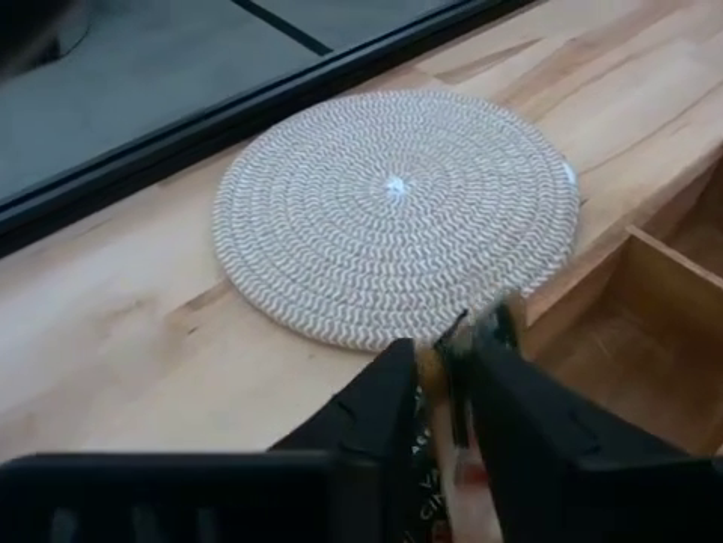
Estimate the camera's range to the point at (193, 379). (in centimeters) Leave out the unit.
21.3
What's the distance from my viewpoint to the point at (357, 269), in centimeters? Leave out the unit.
23.4
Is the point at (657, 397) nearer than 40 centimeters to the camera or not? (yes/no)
Yes.
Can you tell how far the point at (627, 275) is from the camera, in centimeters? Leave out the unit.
19.1
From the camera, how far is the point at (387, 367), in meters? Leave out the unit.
0.088
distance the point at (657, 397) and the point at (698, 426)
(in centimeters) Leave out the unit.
1.6
